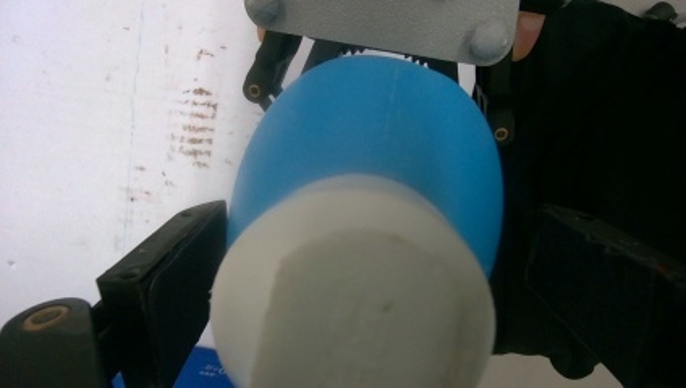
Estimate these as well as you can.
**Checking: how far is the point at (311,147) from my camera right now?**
About 3.3 inches.

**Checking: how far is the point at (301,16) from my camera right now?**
About 3.2 inches.

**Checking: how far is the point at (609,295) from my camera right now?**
About 2.7 inches.

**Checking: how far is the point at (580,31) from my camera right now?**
About 13.8 inches.

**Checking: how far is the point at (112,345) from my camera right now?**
About 2.4 inches.

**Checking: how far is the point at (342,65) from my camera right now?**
About 3.5 inches.

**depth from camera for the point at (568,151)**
About 13.5 inches.

